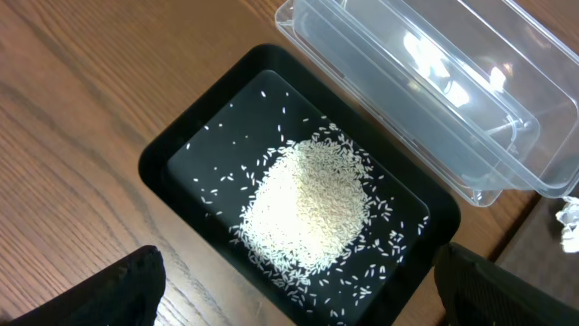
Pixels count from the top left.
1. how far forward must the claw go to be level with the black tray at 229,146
About 9.3 in.
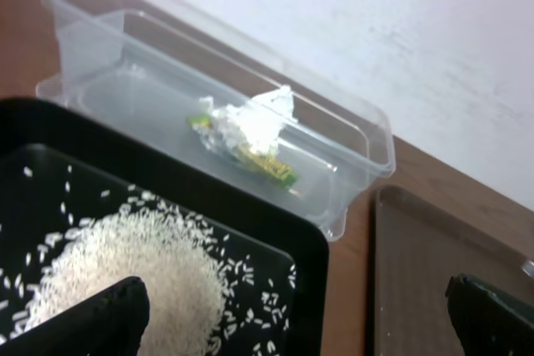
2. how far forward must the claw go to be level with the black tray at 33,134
About 6.7 in.
